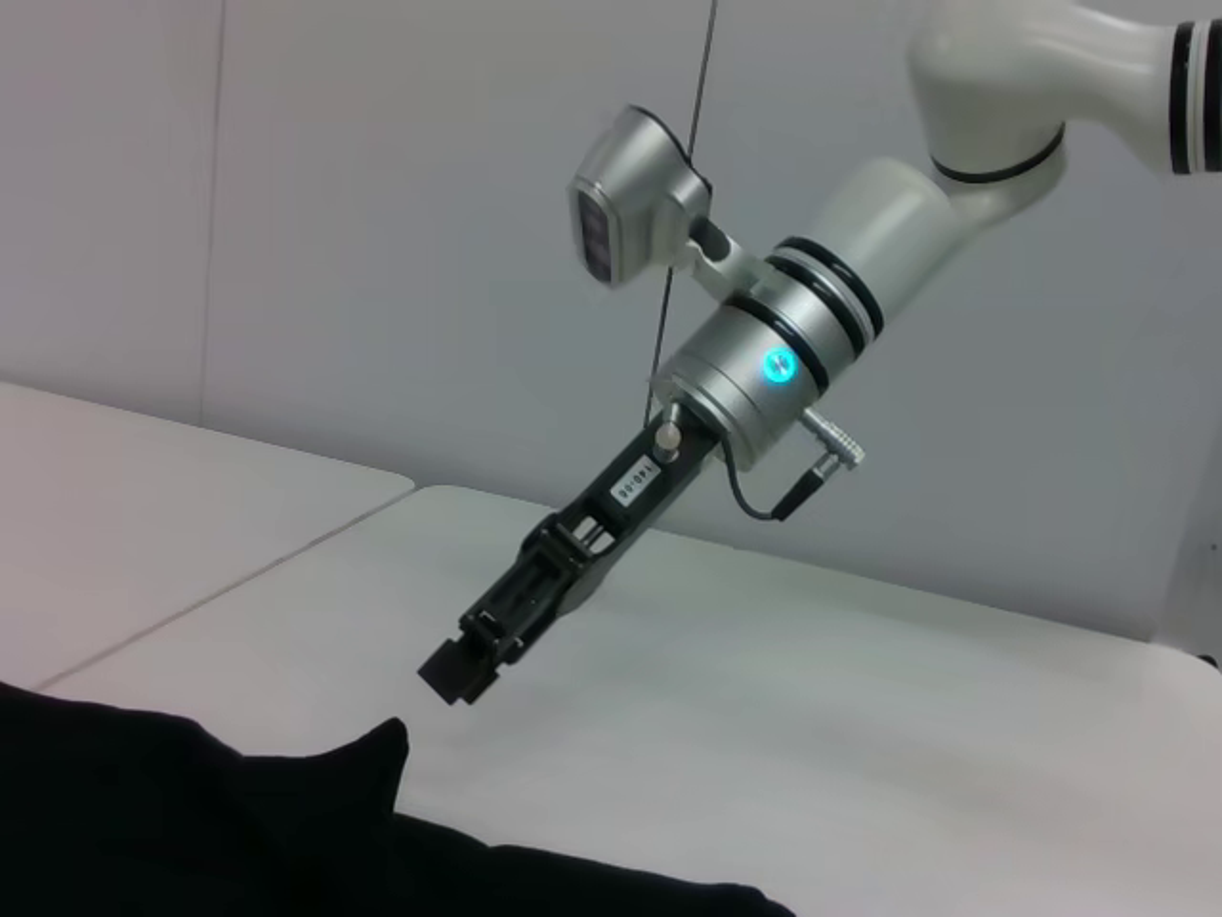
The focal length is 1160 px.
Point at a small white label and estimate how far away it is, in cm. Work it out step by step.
Location: (642, 472)
Edges: (616, 500), (654, 462)
Size in pixels = √((654 − 616)² + (500 − 462)²) = 54 px
Real size ≈ 2.2 cm
Depth = focal length × real size ÷ size in pixels = 1160 × 2.2 ÷ 54 = 47.3 cm
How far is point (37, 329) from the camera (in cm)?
98.2
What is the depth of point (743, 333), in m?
0.482
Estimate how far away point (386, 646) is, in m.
0.622
